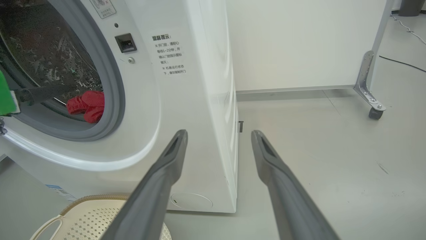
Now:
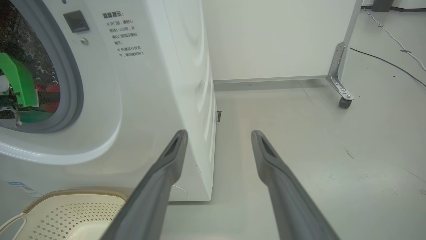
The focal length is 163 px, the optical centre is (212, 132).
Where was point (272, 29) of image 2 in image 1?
[296, 39]
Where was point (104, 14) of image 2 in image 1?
[154, 37]
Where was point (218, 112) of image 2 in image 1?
[240, 122]
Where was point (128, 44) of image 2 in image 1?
[173, 63]
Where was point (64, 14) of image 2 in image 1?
[115, 37]
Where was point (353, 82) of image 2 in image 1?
[384, 91]
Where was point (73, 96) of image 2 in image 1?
[116, 109]
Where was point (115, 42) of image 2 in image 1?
[161, 62]
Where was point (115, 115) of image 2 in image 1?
[152, 126]
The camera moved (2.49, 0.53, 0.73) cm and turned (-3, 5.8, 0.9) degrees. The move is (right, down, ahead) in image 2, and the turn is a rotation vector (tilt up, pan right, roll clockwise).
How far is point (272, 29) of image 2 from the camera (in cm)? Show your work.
Same point in image 1: (296, 39)
Lens distortion: small
Without the rotation = (296, 39) rotated by (3, -5.8, -0.9) degrees = (277, 31)
Shift in x = 277 - 272 = 5 px, too small to triangulate
Estimated depth ≈ 66.6 cm
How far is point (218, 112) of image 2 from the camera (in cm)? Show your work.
Same point in image 1: (240, 122)
Lens distortion: small
Without the rotation = (240, 122) rotated by (3, -5.8, -0.9) degrees = (223, 113)
Shift in x = 223 - 218 = 5 px, too small to triangulate
Estimated depth ≈ 78.7 cm
